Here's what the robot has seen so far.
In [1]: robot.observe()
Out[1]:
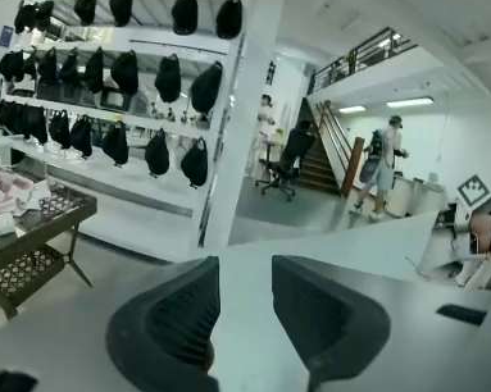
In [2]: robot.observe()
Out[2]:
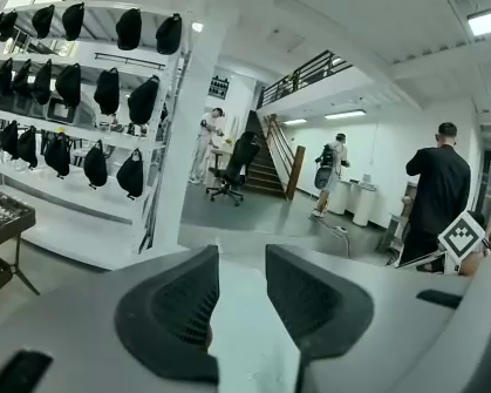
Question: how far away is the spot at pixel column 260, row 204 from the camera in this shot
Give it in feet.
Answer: 10.1 feet

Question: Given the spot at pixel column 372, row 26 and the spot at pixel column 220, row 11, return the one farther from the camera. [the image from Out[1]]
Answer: The spot at pixel column 372, row 26

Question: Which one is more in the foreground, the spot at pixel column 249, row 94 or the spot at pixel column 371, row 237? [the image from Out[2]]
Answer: The spot at pixel column 371, row 237

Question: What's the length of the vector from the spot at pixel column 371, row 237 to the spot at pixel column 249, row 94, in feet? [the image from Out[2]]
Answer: 11.4 feet

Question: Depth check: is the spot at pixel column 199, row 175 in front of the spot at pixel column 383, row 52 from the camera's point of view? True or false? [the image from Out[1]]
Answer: True

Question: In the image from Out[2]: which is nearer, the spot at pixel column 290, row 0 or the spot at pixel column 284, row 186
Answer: The spot at pixel column 290, row 0

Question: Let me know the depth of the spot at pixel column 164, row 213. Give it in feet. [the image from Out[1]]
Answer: 5.9 feet

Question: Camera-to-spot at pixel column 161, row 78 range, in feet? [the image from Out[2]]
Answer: 2.5 feet

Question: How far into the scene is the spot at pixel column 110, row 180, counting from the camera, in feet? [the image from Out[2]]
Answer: 4.0 feet

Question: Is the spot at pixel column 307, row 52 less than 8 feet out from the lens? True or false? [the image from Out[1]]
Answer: False

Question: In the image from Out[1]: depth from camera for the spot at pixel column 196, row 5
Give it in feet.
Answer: 2.4 feet

